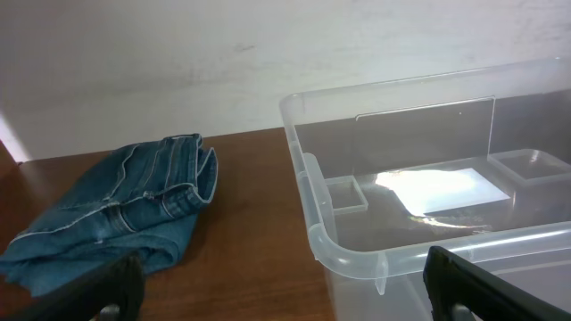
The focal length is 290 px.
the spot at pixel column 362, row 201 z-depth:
0.375 m
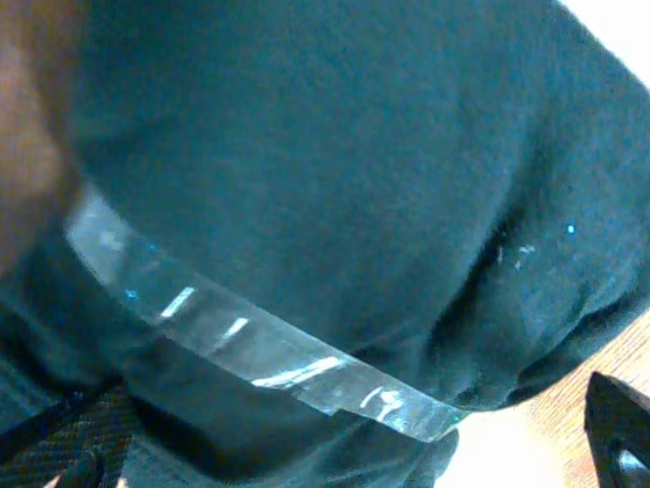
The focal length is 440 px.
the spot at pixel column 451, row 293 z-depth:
0.082 m
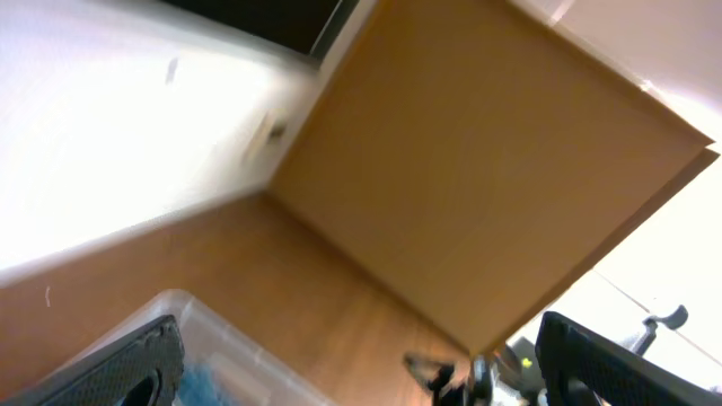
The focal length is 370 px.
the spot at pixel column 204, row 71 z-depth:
0.563 m
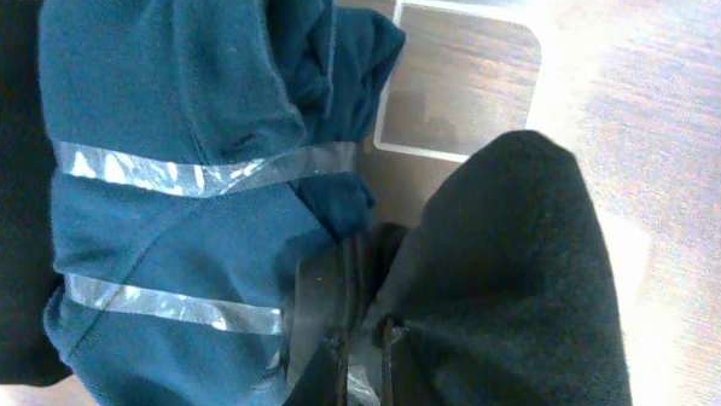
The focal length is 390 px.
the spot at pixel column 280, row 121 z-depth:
0.131 m
